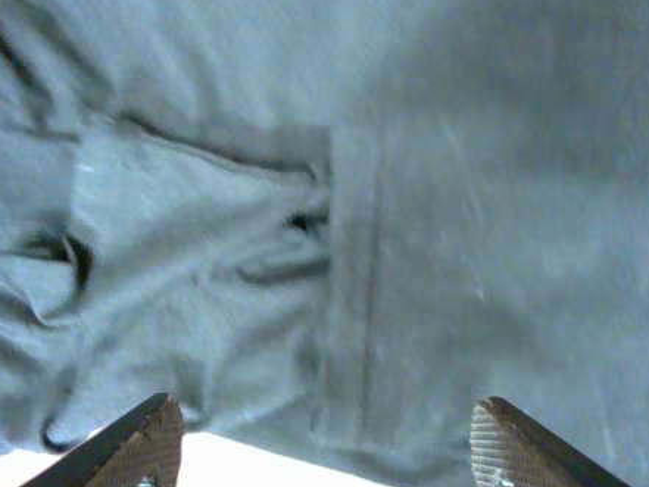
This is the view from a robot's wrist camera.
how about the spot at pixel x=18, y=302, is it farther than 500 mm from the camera No
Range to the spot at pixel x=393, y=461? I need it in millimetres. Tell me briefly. The distance from the camera to the spot at pixel x=393, y=461 is 225 mm.
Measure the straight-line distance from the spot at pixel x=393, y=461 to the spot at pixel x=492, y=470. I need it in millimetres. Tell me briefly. The spot at pixel x=393, y=461 and the spot at pixel x=492, y=470 are 154 mm apart.
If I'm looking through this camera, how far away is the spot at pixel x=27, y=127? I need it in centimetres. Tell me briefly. The spot at pixel x=27, y=127 is at a depth of 20 cm.
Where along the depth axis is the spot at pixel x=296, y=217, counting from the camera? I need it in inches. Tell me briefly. From where the picture was taken, the spot at pixel x=296, y=217 is about 8 in away.
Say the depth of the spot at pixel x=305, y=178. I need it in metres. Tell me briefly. Measured from the camera, the spot at pixel x=305, y=178 is 0.19 m away.
